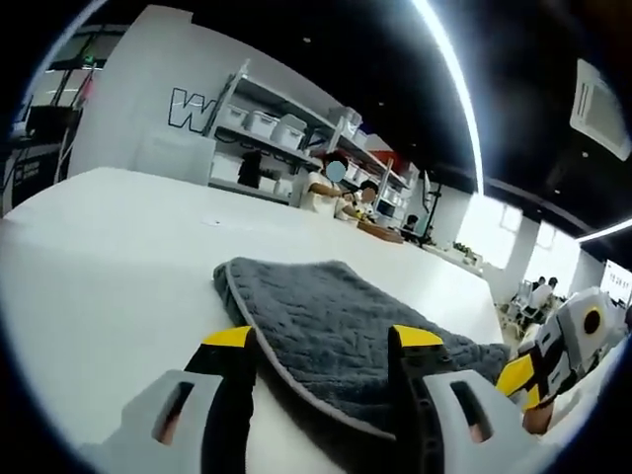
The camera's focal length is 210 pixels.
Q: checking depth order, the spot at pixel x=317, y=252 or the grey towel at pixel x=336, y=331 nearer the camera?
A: The grey towel at pixel x=336, y=331
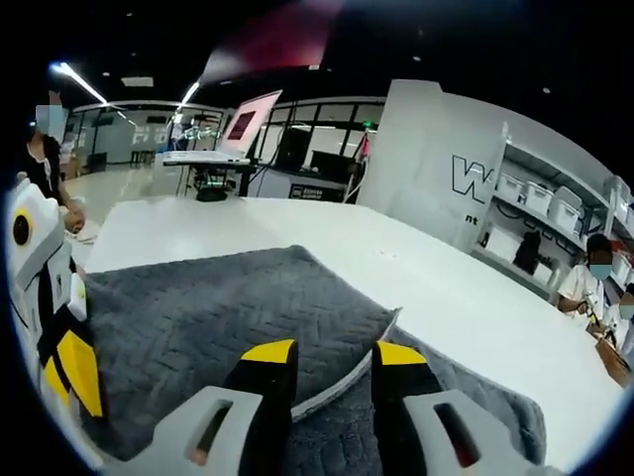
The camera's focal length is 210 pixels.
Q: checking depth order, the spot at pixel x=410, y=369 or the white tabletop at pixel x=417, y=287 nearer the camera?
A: The spot at pixel x=410, y=369
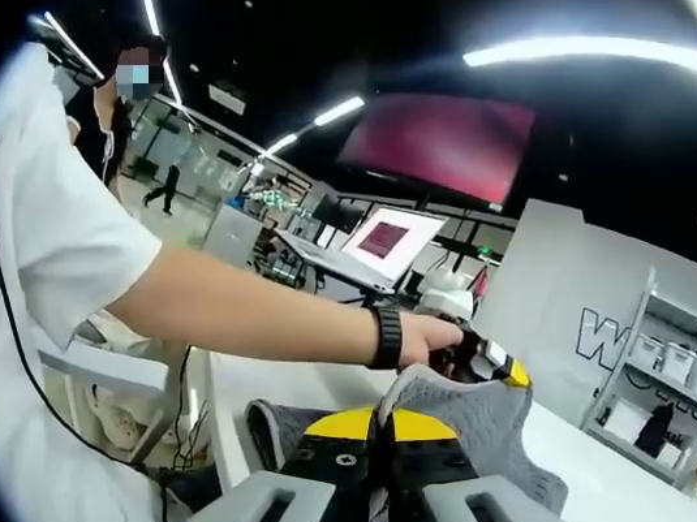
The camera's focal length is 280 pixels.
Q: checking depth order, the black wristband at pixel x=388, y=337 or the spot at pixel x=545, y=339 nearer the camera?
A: The black wristband at pixel x=388, y=337
